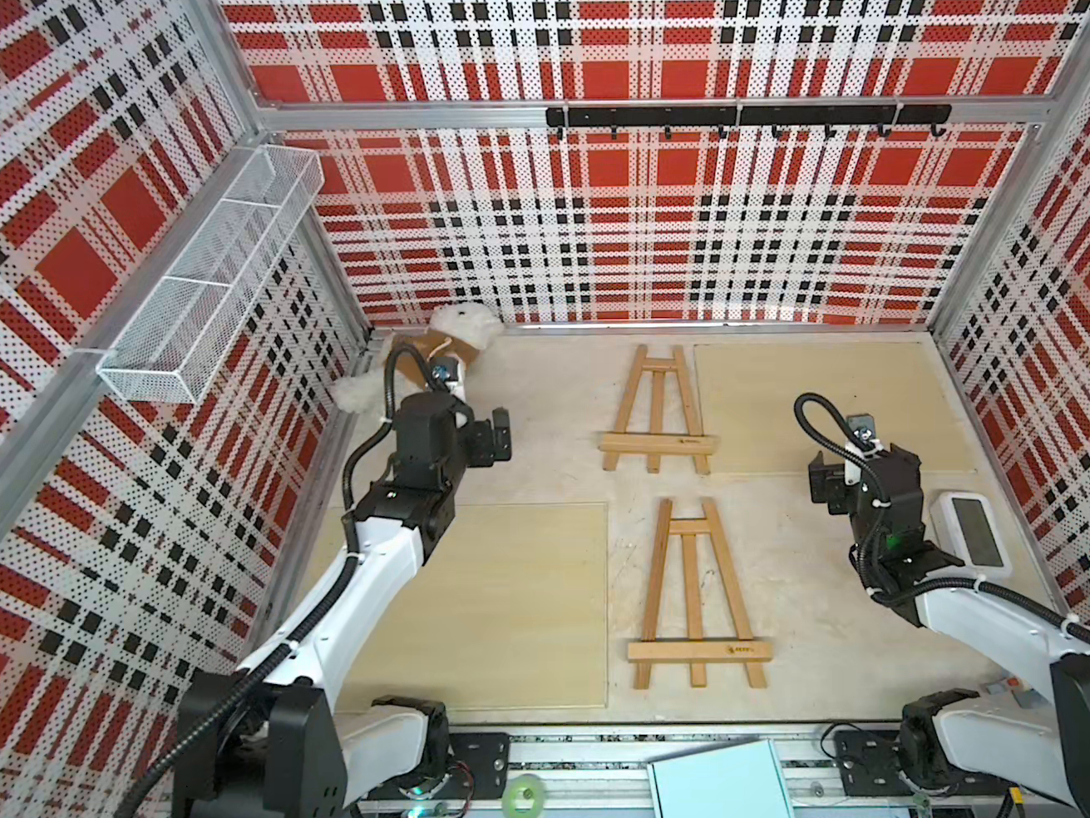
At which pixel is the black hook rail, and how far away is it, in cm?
(776, 116), 90.1 cm
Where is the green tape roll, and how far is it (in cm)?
(530, 782), 74.1 cm
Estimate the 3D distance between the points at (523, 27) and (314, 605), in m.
0.760
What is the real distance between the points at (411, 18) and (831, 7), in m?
0.569
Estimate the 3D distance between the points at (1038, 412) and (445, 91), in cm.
105.3
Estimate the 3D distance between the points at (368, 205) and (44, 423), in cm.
61.0
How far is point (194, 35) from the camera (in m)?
0.808
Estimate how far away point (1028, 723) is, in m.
0.541
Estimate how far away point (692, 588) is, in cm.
88.9
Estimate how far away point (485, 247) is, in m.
1.141
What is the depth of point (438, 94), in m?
0.908
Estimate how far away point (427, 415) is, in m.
0.624
